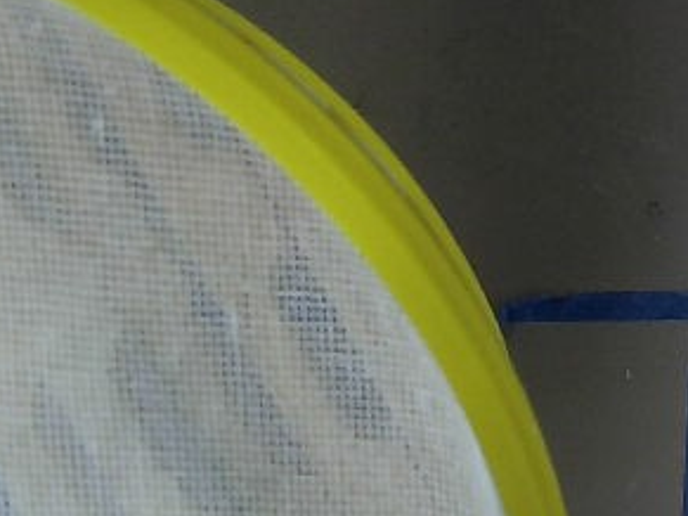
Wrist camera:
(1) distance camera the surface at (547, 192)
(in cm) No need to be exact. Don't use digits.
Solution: Thirty-four centimetres.
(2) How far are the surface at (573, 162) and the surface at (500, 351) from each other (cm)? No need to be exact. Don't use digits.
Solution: Twenty-two centimetres.
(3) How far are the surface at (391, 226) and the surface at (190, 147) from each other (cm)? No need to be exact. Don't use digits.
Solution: Four centimetres.
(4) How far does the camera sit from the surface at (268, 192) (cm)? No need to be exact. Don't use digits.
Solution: Sixteen centimetres.
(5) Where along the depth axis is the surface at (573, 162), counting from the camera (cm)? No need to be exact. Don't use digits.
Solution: Thirty-four centimetres.
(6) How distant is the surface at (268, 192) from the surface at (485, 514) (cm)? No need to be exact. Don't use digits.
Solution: Six centimetres.
